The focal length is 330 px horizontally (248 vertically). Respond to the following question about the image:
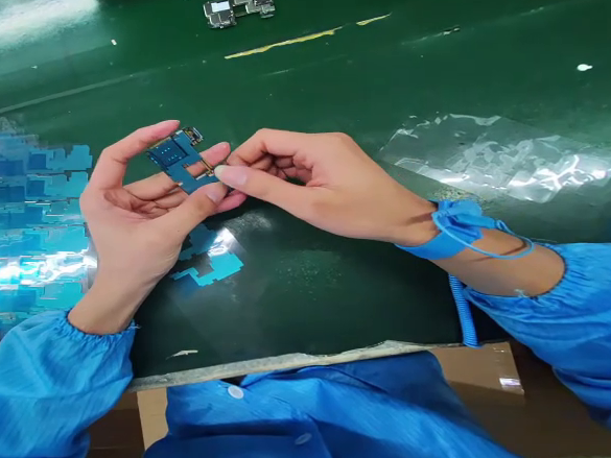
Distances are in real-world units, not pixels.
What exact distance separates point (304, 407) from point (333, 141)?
0.356 metres

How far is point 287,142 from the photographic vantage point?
20.9 centimetres

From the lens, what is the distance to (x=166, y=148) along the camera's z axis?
18.5cm

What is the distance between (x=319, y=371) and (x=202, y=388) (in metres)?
0.142

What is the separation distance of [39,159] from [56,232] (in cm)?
10.1

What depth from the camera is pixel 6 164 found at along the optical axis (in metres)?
0.257

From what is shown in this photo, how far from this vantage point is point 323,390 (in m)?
0.346

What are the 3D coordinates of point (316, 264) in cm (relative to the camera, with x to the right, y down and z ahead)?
(0.7, 4.2, 30.6)

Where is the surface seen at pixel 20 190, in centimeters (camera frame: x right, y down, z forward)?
(-28.0, -5.2, 26.0)

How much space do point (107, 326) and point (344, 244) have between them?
0.216 meters

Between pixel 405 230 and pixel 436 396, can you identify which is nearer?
pixel 405 230

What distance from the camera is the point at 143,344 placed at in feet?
0.922

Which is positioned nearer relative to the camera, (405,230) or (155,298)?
(405,230)

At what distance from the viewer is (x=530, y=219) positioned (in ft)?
1.120

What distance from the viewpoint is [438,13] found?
33.8cm

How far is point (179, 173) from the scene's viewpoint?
0.201m

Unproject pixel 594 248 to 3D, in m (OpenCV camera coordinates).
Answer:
(0.187, 0.017, 0.288)

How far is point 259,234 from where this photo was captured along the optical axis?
0.298 metres

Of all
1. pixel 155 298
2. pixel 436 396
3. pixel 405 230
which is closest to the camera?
pixel 405 230

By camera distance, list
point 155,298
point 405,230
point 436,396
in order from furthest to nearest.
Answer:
point 436,396 > point 155,298 > point 405,230

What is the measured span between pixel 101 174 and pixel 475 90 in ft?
1.095

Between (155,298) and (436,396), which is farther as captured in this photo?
(436,396)

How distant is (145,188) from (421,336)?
280 millimetres
